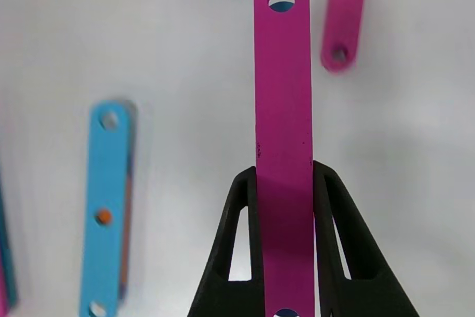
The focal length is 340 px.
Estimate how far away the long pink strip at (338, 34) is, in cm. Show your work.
Real size ≈ 1.8 cm
Opposite edges: (324, 33), (359, 37)
Apparent size = √((359 - 324)² + (37 - 33)²) = 35 px
Depth = focal length · real size / apparent size = 340 · 1.8 / 35 = 17.5 cm
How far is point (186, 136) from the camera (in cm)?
18.2
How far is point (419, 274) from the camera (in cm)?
18.5
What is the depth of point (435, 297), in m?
0.18
